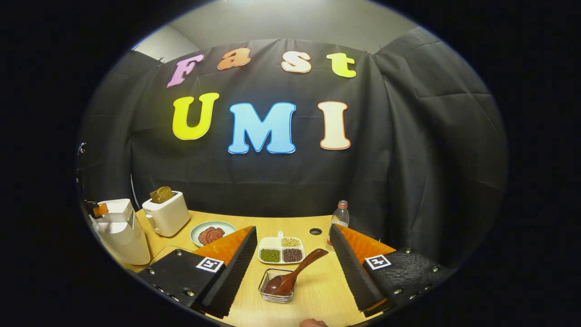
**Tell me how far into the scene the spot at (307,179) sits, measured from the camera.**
69.9 cm

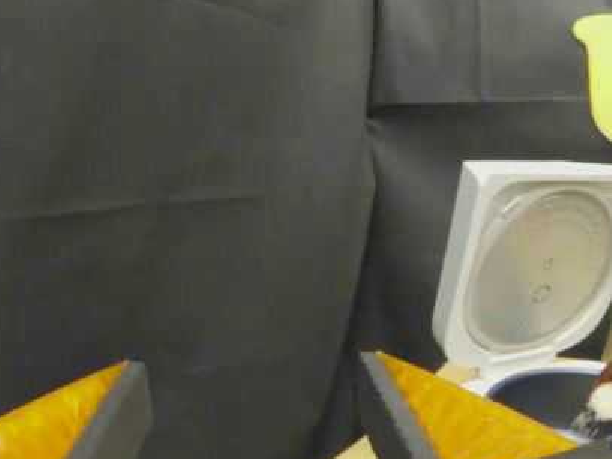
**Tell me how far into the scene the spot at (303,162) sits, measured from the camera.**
106.6 cm

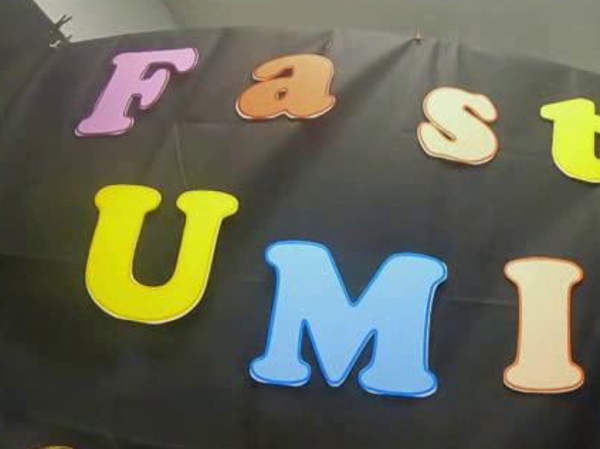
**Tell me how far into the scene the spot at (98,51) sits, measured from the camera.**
120.3 cm

